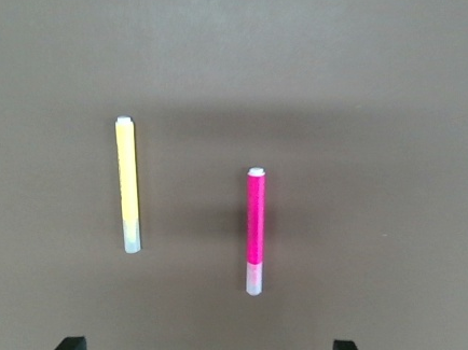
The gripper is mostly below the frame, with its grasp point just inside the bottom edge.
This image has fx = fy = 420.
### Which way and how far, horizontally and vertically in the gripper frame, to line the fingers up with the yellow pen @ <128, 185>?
It's 9.2 centimeters left and 4.3 centimeters up in the gripper's frame.

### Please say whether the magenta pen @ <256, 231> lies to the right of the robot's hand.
yes

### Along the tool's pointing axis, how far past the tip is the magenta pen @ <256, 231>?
Approx. 24.4 centimeters.

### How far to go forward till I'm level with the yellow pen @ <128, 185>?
Something like 23.6 centimeters.

